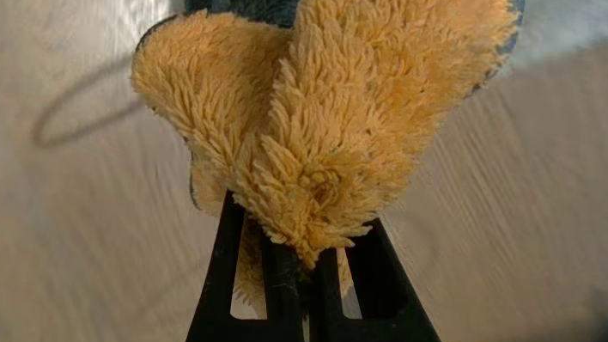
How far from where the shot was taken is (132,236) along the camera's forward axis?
0.45m

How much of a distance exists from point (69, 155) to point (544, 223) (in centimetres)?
40.7

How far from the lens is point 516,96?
466 millimetres

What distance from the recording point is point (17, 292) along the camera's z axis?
1.470 feet

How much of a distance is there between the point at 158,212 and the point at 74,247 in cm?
7.6

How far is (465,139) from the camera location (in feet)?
1.55

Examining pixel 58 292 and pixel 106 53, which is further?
pixel 58 292

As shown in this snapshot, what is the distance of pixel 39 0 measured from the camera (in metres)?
0.38

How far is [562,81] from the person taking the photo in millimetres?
468

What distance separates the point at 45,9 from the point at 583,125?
430mm

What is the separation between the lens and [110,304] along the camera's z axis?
1.537 ft

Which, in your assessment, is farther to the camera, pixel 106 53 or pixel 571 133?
pixel 571 133

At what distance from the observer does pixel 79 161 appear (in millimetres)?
420

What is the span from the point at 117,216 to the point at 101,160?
4.9 cm

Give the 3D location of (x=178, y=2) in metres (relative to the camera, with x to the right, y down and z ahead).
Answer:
(-0.091, -0.120, 0.393)

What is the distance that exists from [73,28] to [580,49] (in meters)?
0.39

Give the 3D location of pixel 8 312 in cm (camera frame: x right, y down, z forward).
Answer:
(-25.5, 12.2, 45.3)

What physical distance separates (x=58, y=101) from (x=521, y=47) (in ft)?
1.16

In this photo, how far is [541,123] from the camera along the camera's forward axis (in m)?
0.48

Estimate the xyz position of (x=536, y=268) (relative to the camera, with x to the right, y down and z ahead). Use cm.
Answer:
(20.8, 8.9, 53.1)
